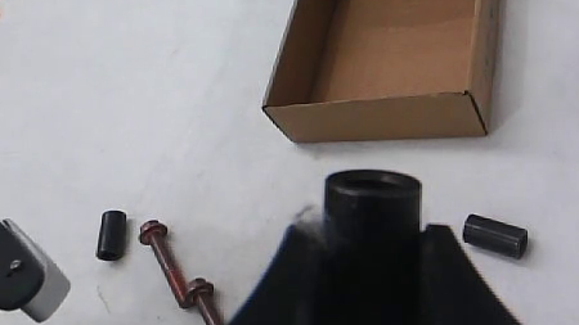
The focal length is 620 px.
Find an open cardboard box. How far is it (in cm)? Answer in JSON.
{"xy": [393, 113], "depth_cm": 40.3}
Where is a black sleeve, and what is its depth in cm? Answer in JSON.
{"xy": [372, 275], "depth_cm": 10.5}
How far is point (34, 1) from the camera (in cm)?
71.6
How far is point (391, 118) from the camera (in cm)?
40.8
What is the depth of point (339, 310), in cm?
10.6
